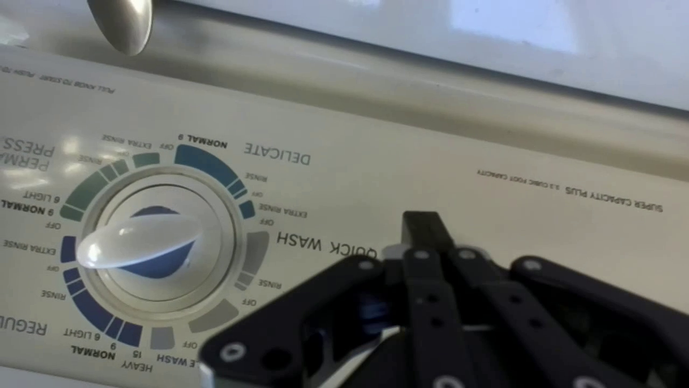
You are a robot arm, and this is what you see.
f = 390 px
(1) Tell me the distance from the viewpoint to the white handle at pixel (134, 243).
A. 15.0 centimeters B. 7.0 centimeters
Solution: A. 15.0 centimeters
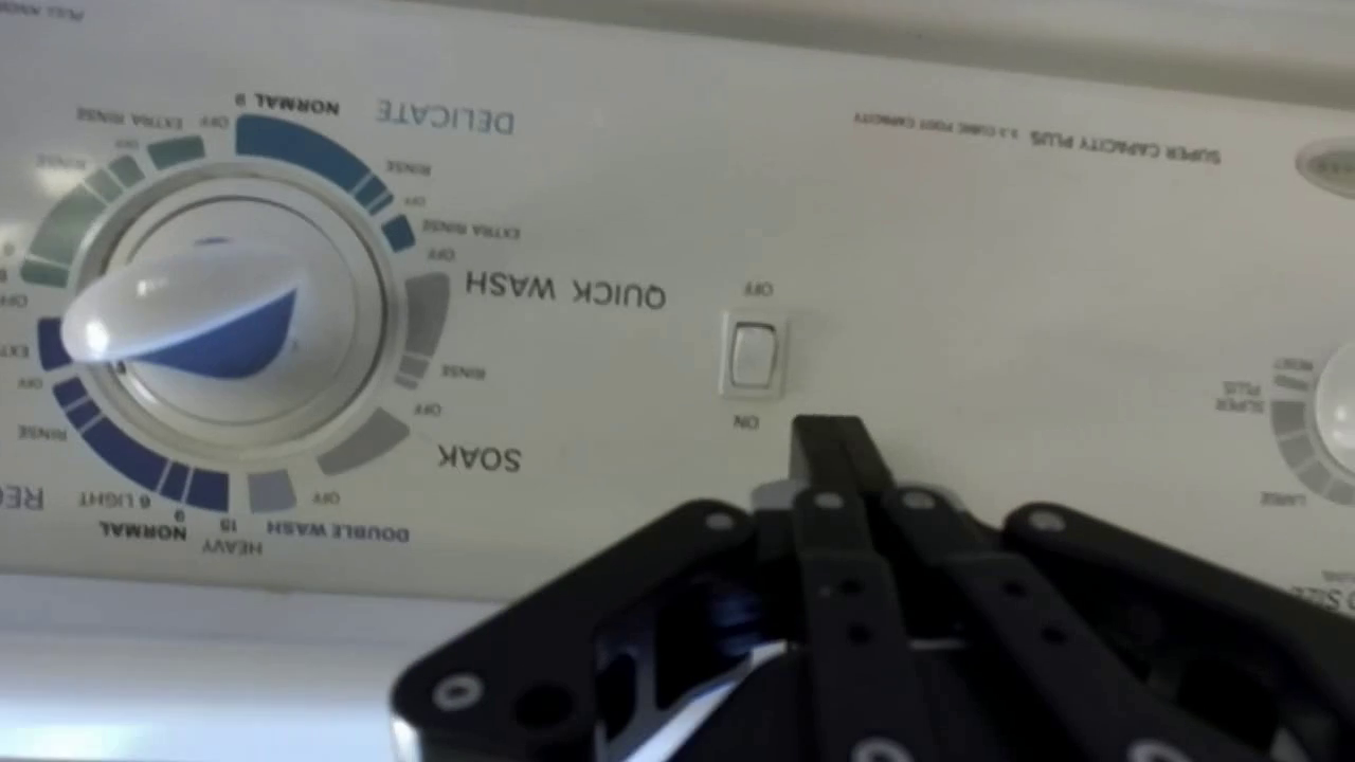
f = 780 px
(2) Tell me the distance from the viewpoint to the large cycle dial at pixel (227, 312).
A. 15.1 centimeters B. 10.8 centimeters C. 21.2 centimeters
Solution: A. 15.1 centimeters
